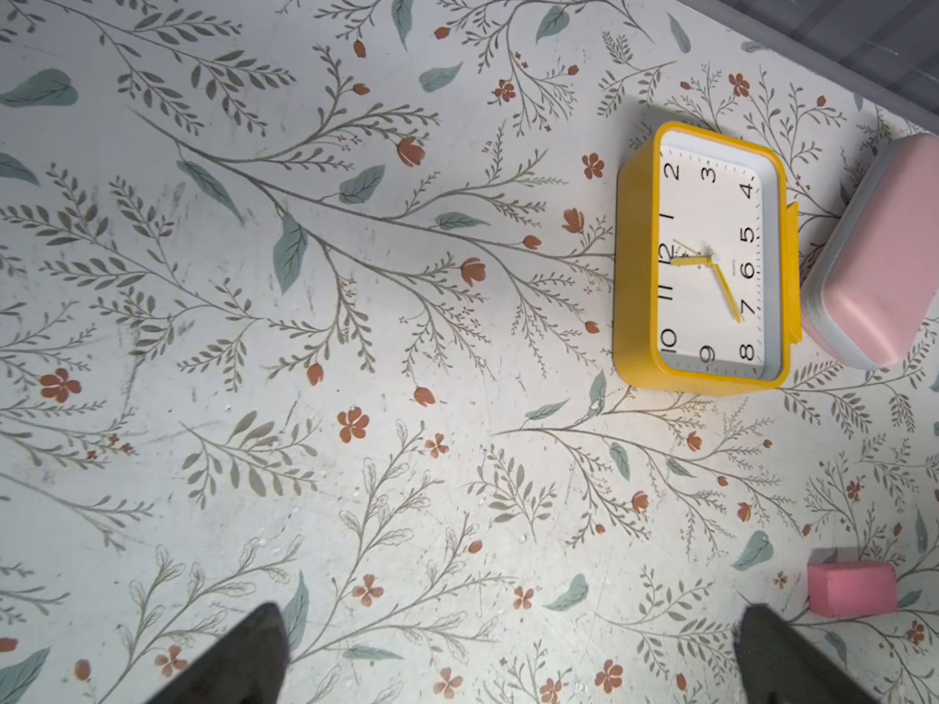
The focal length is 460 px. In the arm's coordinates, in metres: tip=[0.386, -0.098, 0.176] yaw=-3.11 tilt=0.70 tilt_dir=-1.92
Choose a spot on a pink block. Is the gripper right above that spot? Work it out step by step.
Pink block: pixel (853, 588)
Spot straight below the gripper: (428, 523)
Offset right in the picture ~ 0.272 m
Offset up in the picture ~ -0.048 m
Picture right, in the arm's axes = (cos(yaw), sin(yaw)) = (cos(-3.11), sin(-3.11)) = (-1.000, -0.032)
Picture up, in the arm's axes = (-sin(yaw), cos(yaw)) = (0.032, -1.000)
Move = offset right * picture right + offset up * picture up = 0.272 * (-1.000, -0.032) + (-0.048) * (0.032, -1.000) = (-0.274, 0.039) m
Goal = tip + move = (0.386, -0.098) + (-0.274, 0.039) = (0.112, -0.059) m
Length of the move = sqrt((-0.274)**2 + 0.039**2) = 0.277 m
Lined up (within 0.02 m)? 0.277 >= 0.02, so no
